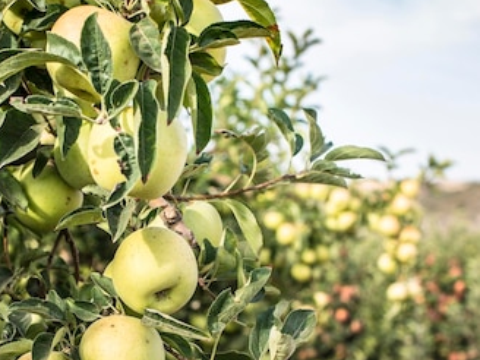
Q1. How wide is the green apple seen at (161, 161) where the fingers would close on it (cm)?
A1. 7.1 centimetres

